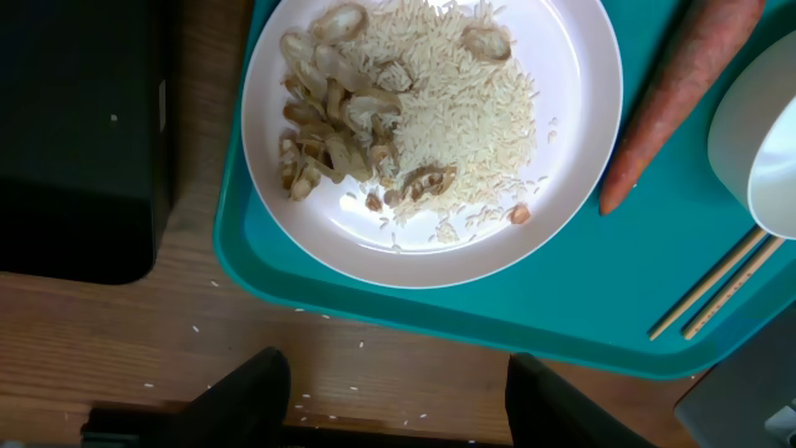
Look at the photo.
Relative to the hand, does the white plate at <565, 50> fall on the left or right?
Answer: The side of the gripper that the white plate at <565, 50> is on is the right.
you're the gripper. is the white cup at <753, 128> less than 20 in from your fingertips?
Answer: Yes.
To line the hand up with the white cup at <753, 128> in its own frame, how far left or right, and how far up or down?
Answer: The in-plane displacement from the gripper axis to the white cup at <753, 128> amounts to 16.9 cm right and 3.0 cm up.
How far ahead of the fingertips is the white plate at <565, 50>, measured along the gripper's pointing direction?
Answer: The fingertips would draw even with the white plate at <565, 50> after a forward move of 14.2 cm.
